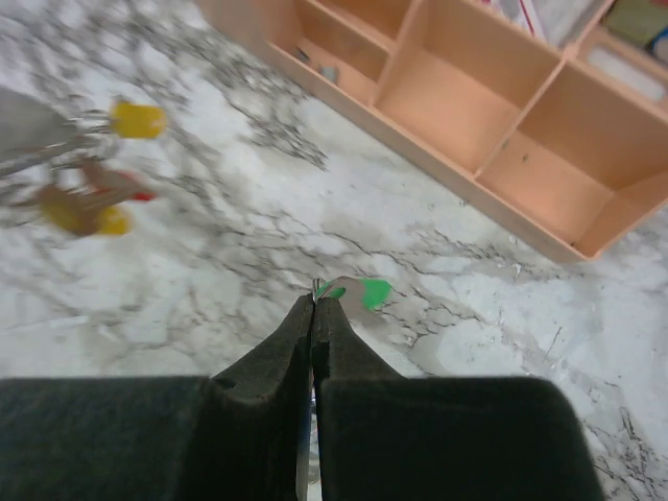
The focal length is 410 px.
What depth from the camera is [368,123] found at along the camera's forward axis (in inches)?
10.93

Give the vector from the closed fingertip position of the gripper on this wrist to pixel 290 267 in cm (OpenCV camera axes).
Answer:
(-2.6, -0.7, 15.0)

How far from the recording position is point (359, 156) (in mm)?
299

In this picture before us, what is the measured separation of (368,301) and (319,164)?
106mm

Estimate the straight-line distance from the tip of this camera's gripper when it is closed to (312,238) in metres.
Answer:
0.152

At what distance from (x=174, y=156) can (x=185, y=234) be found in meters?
0.062

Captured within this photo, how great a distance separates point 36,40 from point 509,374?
1.498 ft

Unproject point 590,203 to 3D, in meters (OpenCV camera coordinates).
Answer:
(0.171, -0.033, 0.274)

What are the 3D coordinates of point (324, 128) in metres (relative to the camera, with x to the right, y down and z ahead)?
(-0.009, -0.091, 0.304)

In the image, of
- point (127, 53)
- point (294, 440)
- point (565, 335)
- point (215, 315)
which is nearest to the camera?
point (294, 440)

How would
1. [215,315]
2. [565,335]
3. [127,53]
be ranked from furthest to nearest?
[127,53], [215,315], [565,335]

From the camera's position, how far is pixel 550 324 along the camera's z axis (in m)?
0.274

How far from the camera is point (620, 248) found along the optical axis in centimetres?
27.1

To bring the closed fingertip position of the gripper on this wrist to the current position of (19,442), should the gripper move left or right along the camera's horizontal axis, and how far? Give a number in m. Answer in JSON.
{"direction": "left", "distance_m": 0.017}

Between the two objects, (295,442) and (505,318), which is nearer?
(295,442)

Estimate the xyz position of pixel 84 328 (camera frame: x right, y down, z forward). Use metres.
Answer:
(-0.196, 0.059, 0.316)

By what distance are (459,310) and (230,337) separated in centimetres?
16.5

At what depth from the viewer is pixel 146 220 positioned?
31.6 centimetres

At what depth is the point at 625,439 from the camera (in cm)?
26.2

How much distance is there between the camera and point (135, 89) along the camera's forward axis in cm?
32.6

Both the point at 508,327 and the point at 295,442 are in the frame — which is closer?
the point at 295,442

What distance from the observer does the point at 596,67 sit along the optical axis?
0.279 metres

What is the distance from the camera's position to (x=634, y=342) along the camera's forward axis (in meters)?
0.266

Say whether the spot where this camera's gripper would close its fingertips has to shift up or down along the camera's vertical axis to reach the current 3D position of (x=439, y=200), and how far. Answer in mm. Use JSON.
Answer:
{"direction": "up", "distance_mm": 54}

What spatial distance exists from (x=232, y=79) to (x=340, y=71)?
0.284 ft

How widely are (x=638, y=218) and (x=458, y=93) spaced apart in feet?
0.423
